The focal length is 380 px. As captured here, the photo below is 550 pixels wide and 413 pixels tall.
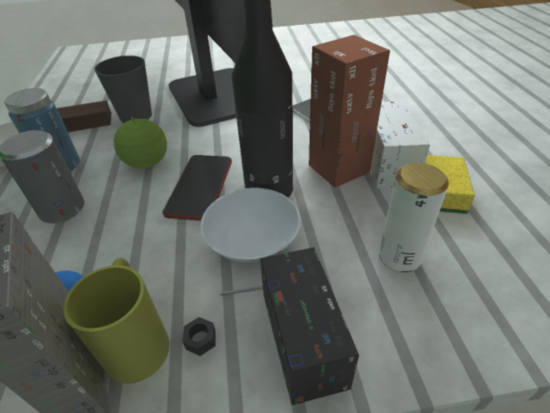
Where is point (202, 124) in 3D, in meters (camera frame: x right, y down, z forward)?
(-0.141, -0.159, 0.741)

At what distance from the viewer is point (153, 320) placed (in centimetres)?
36.6

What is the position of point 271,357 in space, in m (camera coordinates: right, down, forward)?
(-0.003, 0.158, 0.401)

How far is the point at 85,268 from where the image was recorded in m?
0.497

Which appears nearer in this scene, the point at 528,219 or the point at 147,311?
the point at 147,311

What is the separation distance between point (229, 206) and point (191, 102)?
353 mm

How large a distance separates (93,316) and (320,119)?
385 mm

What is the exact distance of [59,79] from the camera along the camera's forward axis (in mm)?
933

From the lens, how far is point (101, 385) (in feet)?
1.215

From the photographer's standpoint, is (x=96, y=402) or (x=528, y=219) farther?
(x=528, y=219)

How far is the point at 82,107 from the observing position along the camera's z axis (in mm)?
755

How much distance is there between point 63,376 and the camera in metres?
0.296

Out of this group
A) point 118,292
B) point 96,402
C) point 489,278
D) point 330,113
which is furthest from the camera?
point 330,113

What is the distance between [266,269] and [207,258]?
5.32 inches

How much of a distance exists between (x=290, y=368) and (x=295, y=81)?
70.1 cm

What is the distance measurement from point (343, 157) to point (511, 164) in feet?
0.956

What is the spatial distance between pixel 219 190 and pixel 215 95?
301 millimetres

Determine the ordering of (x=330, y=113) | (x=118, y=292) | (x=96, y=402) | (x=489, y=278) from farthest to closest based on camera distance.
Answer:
(x=330, y=113), (x=489, y=278), (x=118, y=292), (x=96, y=402)

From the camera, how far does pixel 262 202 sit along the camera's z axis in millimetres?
549

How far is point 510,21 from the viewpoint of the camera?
1.109m

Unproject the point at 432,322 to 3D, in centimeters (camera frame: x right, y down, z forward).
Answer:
(17.5, 12.8, 42.4)

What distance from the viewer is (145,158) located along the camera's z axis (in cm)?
61.3

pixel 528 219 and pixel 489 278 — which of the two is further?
pixel 528 219
